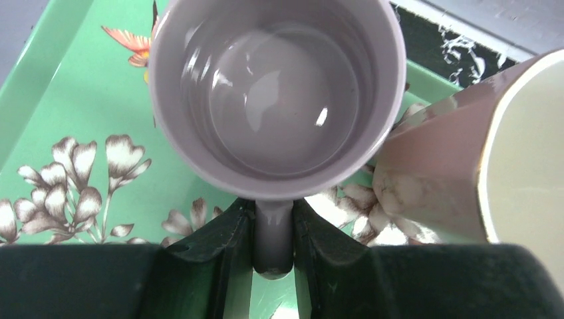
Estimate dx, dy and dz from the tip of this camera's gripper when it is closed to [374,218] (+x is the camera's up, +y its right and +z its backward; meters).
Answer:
(-0.020, 0.067, -0.040)

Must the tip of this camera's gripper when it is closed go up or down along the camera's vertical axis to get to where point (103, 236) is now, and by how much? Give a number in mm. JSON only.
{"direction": "down", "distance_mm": 30}

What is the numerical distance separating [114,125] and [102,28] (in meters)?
0.065

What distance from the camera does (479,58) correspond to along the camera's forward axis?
201 millimetres

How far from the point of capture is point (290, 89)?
130 millimetres

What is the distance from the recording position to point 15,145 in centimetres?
18.4

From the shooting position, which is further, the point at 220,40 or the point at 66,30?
the point at 66,30

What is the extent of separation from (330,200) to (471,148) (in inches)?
4.40

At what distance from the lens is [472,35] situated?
0.663 feet

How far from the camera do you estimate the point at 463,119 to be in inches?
3.61

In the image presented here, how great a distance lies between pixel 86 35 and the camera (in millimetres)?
188

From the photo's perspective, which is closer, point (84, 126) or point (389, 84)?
point (389, 84)

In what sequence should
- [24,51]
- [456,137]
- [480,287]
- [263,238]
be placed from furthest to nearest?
[24,51]
[263,238]
[456,137]
[480,287]

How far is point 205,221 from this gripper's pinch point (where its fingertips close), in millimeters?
60

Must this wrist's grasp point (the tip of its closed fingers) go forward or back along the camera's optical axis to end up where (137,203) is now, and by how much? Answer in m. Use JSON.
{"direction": "forward", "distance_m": 0.035}

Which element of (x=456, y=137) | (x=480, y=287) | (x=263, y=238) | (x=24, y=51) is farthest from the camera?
(x=24, y=51)

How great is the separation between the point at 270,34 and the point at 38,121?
0.545ft

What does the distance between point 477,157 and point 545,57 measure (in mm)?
35

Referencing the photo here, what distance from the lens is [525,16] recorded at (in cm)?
19.8

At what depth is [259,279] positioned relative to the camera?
185mm

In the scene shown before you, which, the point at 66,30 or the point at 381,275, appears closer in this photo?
the point at 381,275

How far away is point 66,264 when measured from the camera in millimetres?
32

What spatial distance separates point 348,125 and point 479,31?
0.524 feet

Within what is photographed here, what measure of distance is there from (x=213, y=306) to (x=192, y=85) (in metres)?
0.086

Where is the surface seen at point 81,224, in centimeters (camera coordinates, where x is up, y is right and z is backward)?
(-4.0, -12.6, -18.3)

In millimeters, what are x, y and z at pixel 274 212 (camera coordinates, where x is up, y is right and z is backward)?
(-20, -1, -113)

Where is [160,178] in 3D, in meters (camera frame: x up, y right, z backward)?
(-0.010, -0.075, -0.186)
